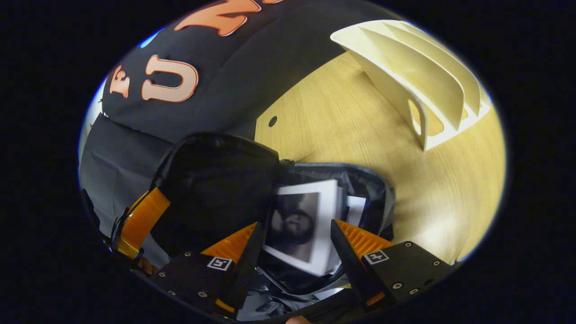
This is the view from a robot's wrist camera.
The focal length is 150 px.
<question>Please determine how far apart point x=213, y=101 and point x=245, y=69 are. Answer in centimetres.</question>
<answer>21.9 cm.</answer>
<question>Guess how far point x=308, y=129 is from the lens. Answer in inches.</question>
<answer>16.1 in.</answer>
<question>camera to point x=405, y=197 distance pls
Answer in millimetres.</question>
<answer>171 mm.</answer>
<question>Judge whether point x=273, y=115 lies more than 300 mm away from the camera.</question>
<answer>Yes.</answer>
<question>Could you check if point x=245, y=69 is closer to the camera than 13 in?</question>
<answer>No.</answer>
